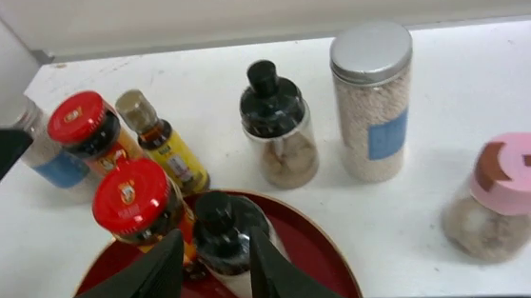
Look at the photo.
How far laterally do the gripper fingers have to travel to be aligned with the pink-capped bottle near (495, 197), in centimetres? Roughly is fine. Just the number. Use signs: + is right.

18

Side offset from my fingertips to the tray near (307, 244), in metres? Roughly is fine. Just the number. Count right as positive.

0.08

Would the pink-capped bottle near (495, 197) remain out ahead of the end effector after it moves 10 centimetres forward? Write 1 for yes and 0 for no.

0

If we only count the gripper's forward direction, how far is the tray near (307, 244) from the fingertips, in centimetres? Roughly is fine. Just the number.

11

